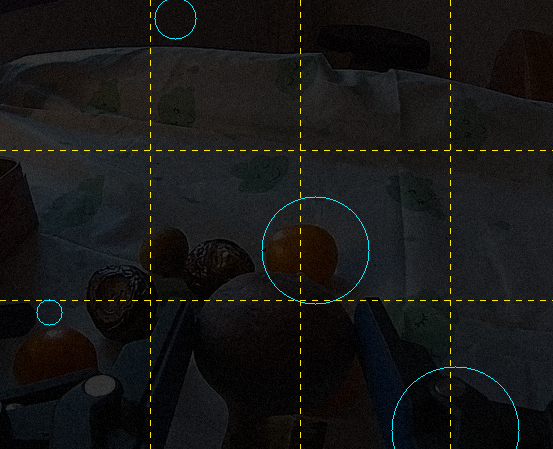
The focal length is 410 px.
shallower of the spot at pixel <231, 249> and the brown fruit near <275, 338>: The brown fruit near <275, 338>
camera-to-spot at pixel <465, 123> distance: 350 mm
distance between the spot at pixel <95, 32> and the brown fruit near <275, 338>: 1534 mm
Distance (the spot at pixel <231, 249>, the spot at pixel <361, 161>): 181 mm
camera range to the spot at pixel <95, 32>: 1278 mm
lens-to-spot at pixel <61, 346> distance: 147 mm
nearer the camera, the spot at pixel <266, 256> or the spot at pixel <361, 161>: The spot at pixel <266, 256>
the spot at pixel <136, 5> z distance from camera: 1381 mm
